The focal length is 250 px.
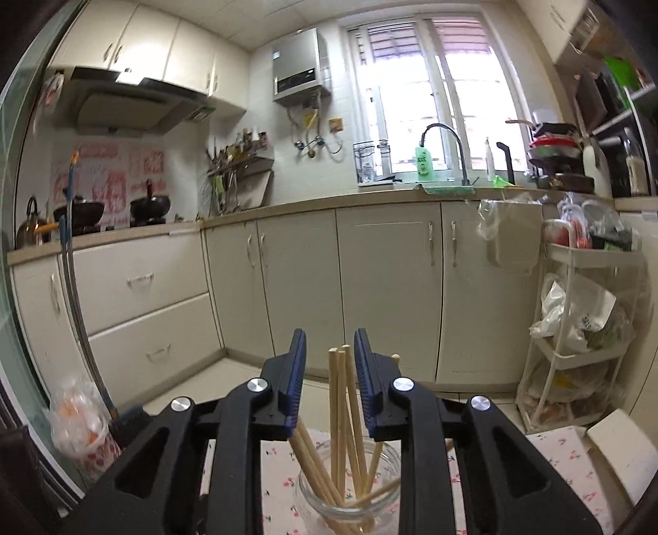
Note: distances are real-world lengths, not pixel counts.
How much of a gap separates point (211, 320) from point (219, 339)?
0.130 meters

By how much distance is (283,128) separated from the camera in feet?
4.879

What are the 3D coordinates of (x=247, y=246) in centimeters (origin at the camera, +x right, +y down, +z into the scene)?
(-38.0, -13.5, 110.4)

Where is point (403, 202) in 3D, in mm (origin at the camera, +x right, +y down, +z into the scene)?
(241, -246, 799)

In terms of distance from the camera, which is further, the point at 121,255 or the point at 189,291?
the point at 189,291

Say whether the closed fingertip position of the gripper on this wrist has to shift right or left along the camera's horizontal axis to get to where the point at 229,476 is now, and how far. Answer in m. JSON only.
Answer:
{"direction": "left", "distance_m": 0.026}

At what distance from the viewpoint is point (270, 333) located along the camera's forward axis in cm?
116.6

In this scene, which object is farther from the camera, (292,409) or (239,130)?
(239,130)

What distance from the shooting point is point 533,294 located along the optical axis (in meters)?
0.641

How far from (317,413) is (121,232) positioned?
109.9 cm

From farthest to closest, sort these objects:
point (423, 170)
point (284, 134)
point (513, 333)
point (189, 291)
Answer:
point (284, 134) > point (423, 170) > point (189, 291) > point (513, 333)

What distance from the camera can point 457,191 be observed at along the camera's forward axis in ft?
2.322

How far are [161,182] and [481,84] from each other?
224.5 cm

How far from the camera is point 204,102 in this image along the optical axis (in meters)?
1.135

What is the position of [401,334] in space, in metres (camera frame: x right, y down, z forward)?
(0.261, 0.219, 0.903)

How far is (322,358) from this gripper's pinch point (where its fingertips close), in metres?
1.007

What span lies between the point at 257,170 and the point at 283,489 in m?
1.726

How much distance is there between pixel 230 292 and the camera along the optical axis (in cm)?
121.8

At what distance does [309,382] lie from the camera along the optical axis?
43.47 inches

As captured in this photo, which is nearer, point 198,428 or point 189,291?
point 198,428

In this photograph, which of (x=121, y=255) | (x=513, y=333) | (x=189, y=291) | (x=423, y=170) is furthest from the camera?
(x=423, y=170)

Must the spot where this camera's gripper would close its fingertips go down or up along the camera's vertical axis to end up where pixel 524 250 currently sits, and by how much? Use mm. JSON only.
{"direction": "up", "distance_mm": 109}

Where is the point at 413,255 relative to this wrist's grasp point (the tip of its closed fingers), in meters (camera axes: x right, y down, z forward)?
(0.276, -0.106, 0.694)

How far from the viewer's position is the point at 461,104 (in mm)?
1131

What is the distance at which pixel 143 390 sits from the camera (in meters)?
0.839

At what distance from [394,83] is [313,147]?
727 millimetres

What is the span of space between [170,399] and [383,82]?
7.256ft
